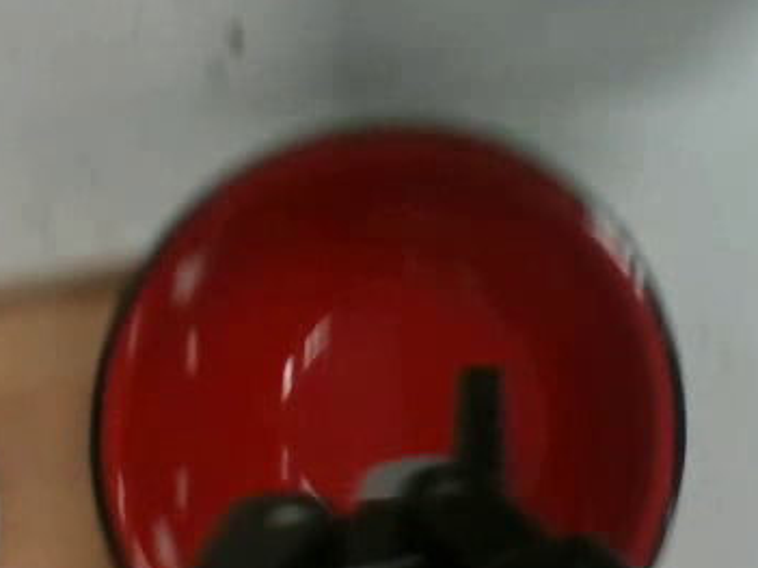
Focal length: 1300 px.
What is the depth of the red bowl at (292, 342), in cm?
35.5
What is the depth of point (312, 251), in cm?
38.4
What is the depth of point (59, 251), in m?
0.419
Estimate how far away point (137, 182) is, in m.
0.421
